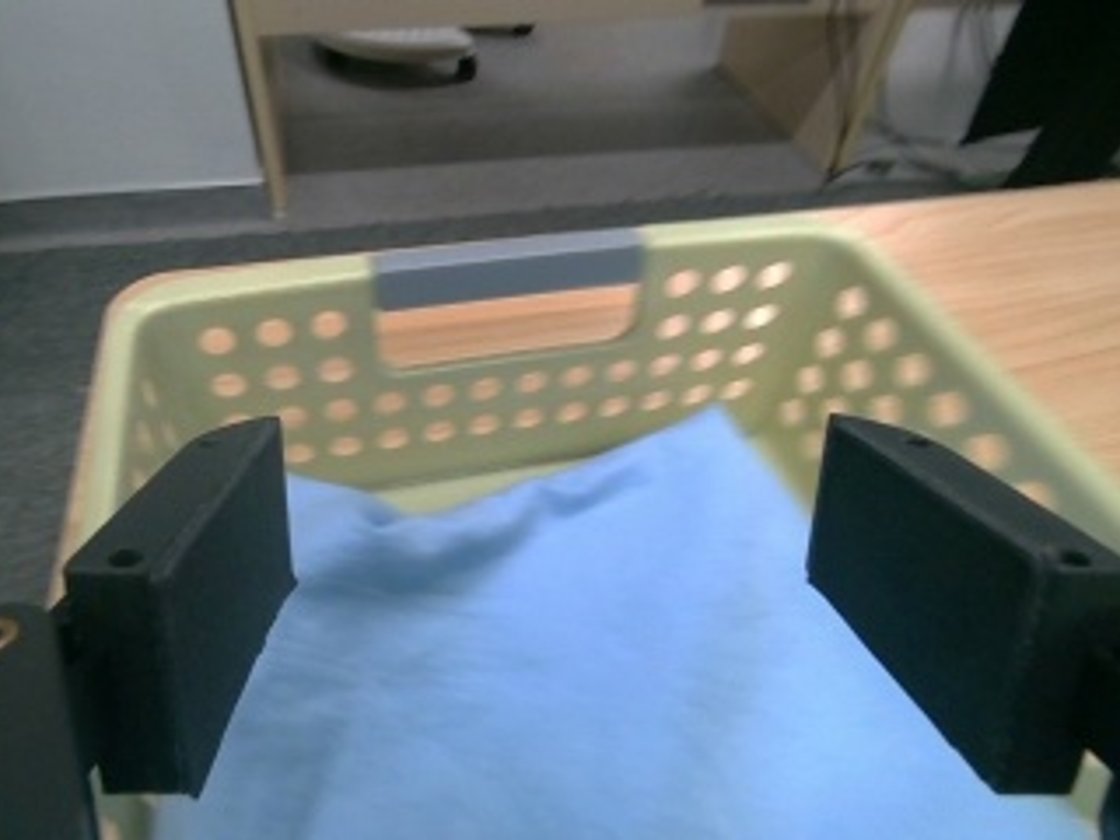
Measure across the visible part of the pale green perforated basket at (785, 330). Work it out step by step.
Physical span ≈ 22.0 cm
Opposite edges: (101, 367), (1048, 416)
Span in the image = √((1048 - 101)² + (416 - 367)²) = 948 px
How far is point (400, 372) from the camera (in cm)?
22.8
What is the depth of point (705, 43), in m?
2.112
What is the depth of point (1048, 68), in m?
1.248
